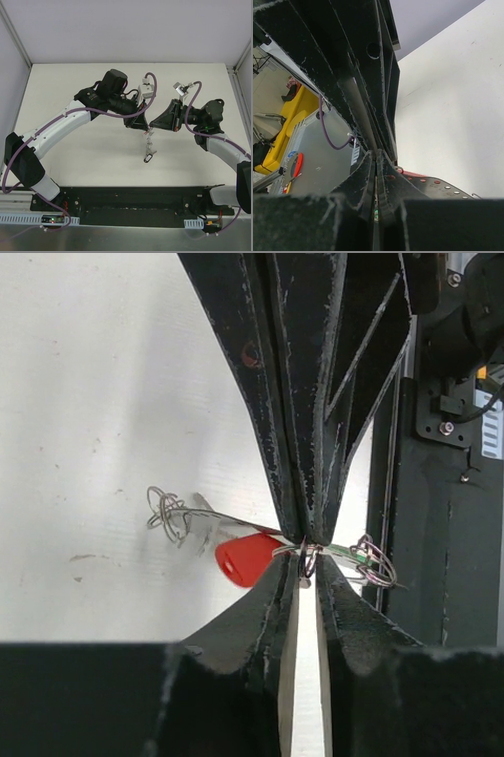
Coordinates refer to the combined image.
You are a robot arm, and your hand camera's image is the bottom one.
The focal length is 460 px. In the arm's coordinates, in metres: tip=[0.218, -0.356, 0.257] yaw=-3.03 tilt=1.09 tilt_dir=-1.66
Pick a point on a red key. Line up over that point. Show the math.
Red key: at (247, 559)
Where the gripper would land: (205, 580)
Offset right in the picture ≈ 0.032 m
Offset up in the picture ≈ 0.017 m
Picture right, in the arm's axes = (cos(yaw), sin(yaw)) = (cos(-3.03), sin(-3.03)) = (-0.994, -0.111)
Picture up, in the arm's axes = (-sin(yaw), cos(yaw)) = (0.111, -0.994)
Move = offset right · picture right + offset up · picture up = 0.032 · (-0.994, -0.111) + 0.017 · (0.111, -0.994) = (-0.030, -0.020) m
New position = tip + move = (0.218, -0.356) + (-0.030, -0.020) = (0.188, -0.376) m
Length of the move = √((-0.030)² + (-0.020)²) = 0.036 m
Lined up before moving (within 0.02 m)? 0.036 ≥ 0.02, so no
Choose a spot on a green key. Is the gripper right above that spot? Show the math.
Green key: at (365, 557)
Where the gripper would land: (205, 580)
Offset right in the picture ≈ 0.143 m
Offset up in the picture ≈ 0.022 m
Picture right, in the arm's axes = (cos(yaw), sin(yaw)) = (cos(-3.03), sin(-3.03)) = (-0.994, -0.111)
Picture up, in the arm's axes = (-sin(yaw), cos(yaw)) = (0.111, -0.994)
Move = offset right · picture right + offset up · picture up = 0.143 · (-0.994, -0.111) + 0.022 · (0.111, -0.994) = (-0.140, -0.038) m
New position = tip + move = (0.218, -0.356) + (-0.140, -0.038) = (0.078, -0.394) m
Length of the move = √((-0.140)² + (-0.038)²) = 0.145 m
Lined up (within 0.02 m)? 0.145 ≥ 0.02, so no
